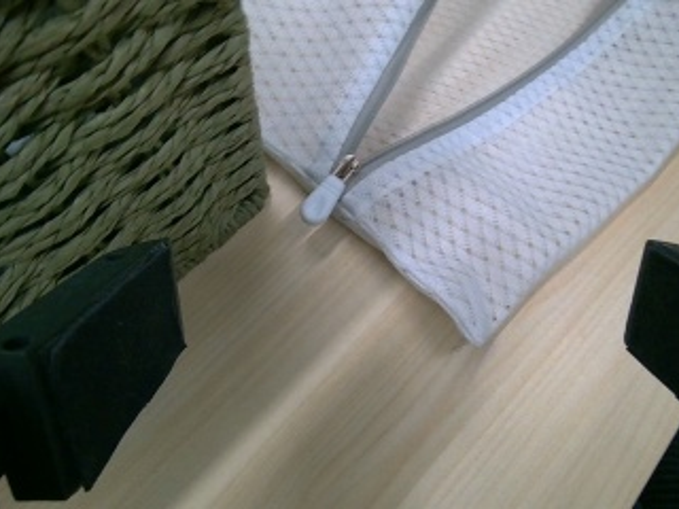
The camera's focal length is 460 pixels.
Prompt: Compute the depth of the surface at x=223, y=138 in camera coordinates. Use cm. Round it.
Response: 13 cm

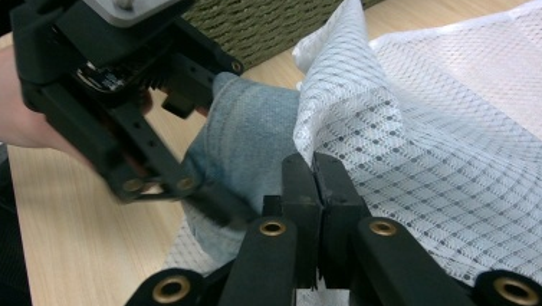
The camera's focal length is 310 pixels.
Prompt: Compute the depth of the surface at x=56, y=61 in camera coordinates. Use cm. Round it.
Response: 13 cm

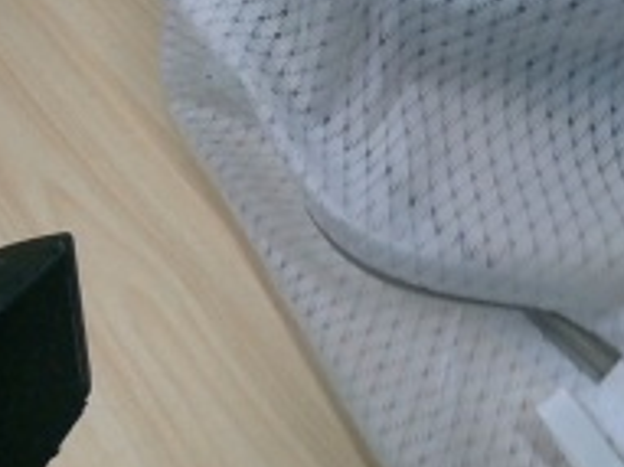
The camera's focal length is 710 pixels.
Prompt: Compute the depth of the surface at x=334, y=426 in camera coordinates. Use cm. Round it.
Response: 21 cm

